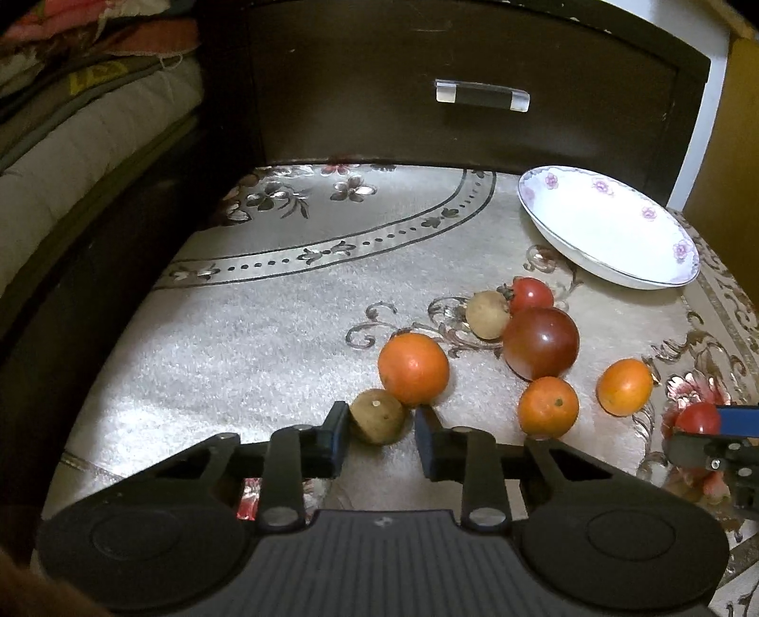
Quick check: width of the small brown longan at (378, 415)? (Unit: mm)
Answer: 27 mm
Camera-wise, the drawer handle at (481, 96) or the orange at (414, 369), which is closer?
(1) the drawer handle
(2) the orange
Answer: (2) the orange
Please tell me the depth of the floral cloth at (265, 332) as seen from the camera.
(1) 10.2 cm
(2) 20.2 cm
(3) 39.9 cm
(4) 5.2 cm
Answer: (2) 20.2 cm
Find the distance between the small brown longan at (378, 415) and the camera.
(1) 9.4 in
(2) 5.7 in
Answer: (2) 5.7 in
